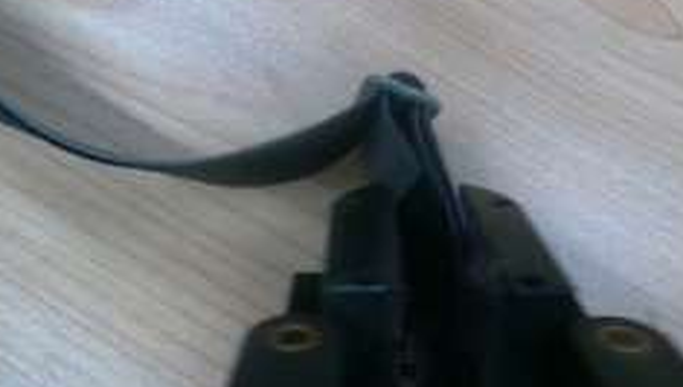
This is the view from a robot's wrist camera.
What's the spatial distance between the spot at [347, 283] and the spot at [306, 106] in centimeters?
Answer: 5.5 cm
Work out how far the spot at [178, 359] is from the camera's viewpoint. Use centimeters.
Answer: 10.8 cm
How far is the spot at [155, 368] from me, looking through this camera in centimeters?
Answer: 10.7 cm
depth of the spot at [315, 114]
Use centimeters.
Answer: 11.9 cm
